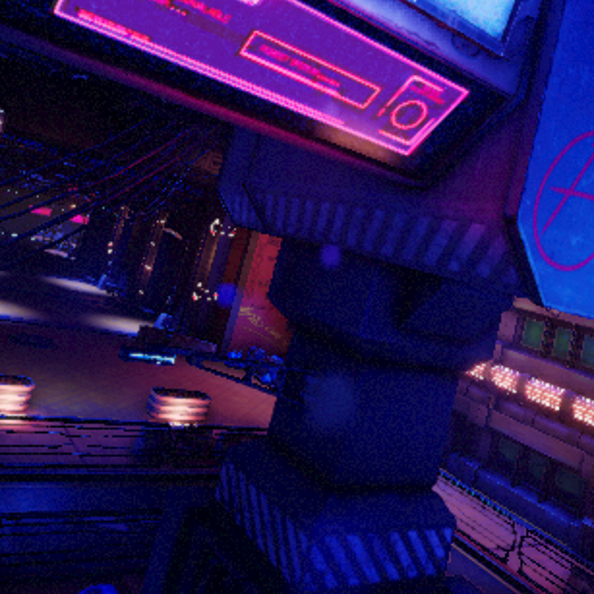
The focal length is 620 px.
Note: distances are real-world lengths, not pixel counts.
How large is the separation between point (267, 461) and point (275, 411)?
0.82 m

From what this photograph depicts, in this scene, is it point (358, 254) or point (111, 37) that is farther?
point (358, 254)

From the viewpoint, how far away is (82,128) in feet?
100

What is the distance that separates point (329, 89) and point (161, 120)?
2219cm

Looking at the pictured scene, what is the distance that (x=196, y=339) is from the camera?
35.1m

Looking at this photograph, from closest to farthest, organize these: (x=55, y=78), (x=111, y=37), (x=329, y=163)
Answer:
(x=111, y=37) → (x=329, y=163) → (x=55, y=78)

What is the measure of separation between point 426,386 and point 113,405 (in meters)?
16.4

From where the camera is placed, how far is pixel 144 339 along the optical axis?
116ft

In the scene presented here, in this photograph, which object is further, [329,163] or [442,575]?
[442,575]

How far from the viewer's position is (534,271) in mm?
6208

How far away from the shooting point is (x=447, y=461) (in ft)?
86.9

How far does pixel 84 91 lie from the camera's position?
30338mm

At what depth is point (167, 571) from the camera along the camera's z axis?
37.2 ft

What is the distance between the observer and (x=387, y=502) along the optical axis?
10189 mm

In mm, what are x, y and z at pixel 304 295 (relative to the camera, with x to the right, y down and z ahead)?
(158, -121, 10297)

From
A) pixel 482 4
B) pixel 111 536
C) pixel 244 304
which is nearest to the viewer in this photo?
pixel 482 4

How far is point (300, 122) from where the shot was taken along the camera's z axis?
19.3 feet

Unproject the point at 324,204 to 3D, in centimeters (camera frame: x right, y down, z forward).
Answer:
(42, -141, 898)

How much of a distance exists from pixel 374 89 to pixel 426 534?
7.55 meters

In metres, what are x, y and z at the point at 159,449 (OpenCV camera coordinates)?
(-3.92, 4.18, 19.61)

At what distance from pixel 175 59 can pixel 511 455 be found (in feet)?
76.3

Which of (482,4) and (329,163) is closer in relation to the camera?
(482,4)

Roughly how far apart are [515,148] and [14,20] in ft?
15.4
